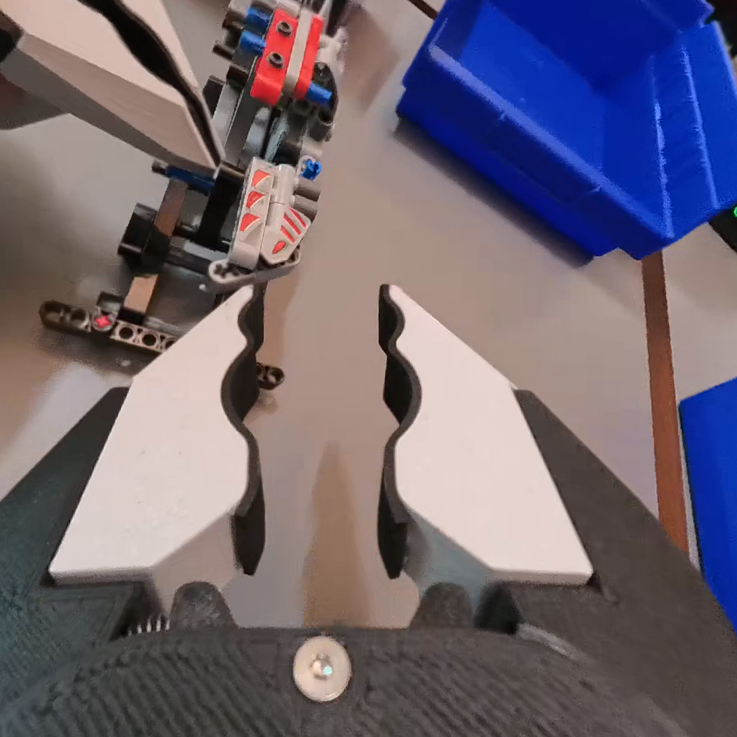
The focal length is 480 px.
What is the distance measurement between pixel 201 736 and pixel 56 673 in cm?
1.7

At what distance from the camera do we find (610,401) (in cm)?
31.6

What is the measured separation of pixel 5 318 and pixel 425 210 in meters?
0.229

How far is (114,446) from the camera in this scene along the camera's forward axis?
77mm

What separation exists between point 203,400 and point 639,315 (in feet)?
1.208

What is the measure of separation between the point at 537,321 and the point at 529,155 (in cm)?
10.5

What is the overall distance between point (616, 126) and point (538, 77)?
0.086 metres

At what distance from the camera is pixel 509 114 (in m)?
0.290

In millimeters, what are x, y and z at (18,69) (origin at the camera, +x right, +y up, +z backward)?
(-82, 70, -100)

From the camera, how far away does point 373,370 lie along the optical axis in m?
0.232

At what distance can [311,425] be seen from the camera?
0.671 ft

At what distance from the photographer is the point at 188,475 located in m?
0.074

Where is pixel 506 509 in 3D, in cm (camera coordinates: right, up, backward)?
(1.9, -2.0, -7.4)

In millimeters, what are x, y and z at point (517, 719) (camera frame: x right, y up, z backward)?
(14, -33, -51)

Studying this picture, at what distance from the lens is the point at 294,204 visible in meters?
0.148

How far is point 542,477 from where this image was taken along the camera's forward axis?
80 mm

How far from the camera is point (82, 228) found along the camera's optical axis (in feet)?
0.599
